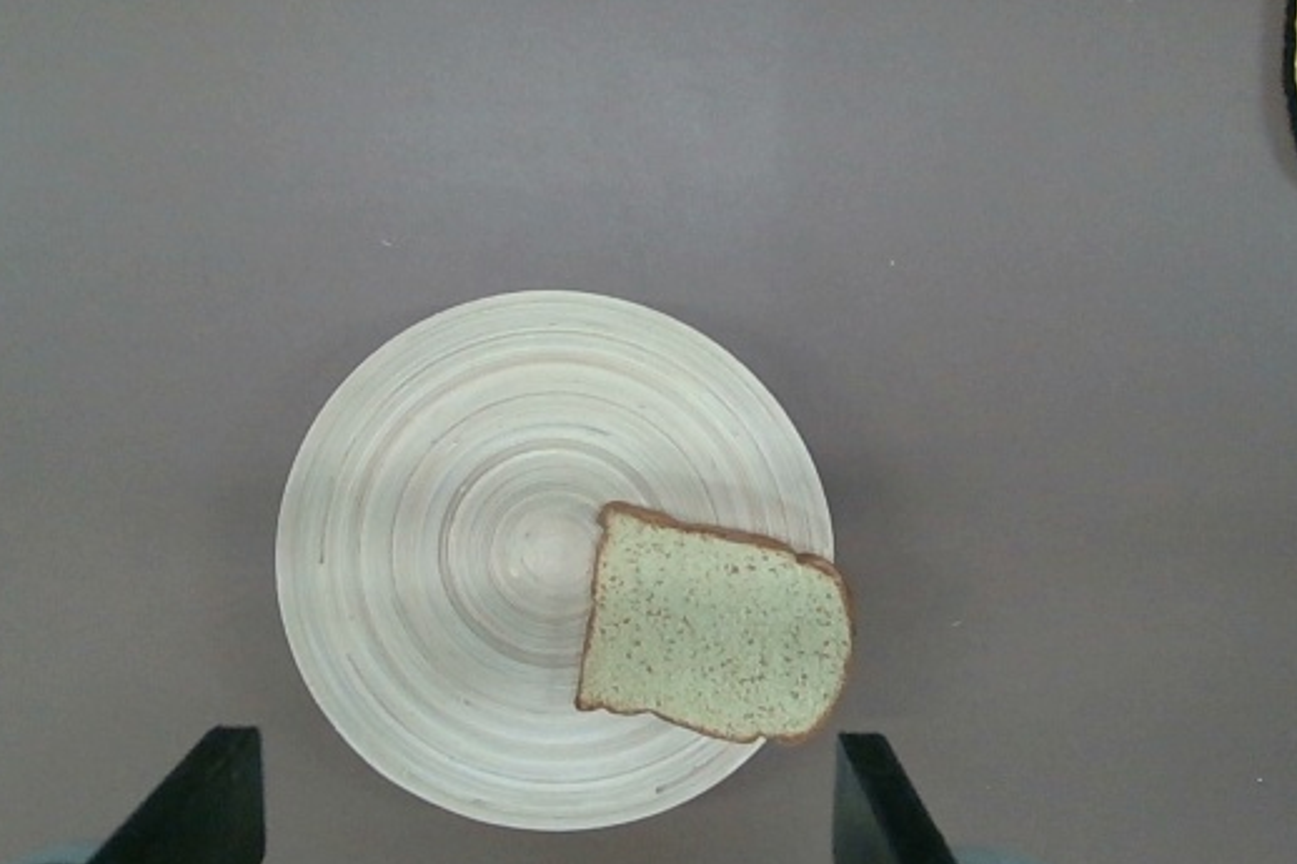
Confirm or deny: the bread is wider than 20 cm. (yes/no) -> No.
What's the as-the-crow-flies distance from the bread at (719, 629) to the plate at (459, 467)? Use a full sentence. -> From the bread at (719, 629) to the plate at (459, 467) it is 16.8 cm.
